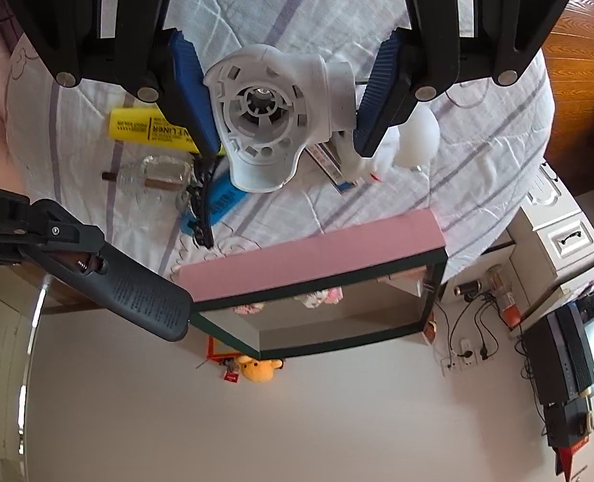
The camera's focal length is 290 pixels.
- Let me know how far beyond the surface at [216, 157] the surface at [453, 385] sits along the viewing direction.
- about 883 millimeters
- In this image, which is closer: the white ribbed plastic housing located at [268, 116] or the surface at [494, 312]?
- the white ribbed plastic housing located at [268, 116]
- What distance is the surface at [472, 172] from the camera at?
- about 231 millimeters
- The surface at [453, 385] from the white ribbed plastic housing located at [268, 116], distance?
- about 1398 millimeters
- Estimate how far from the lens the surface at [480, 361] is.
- about 1084 millimeters
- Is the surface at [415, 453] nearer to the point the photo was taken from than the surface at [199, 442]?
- yes
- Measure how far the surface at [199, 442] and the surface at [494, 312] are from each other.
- about 1639 millimeters
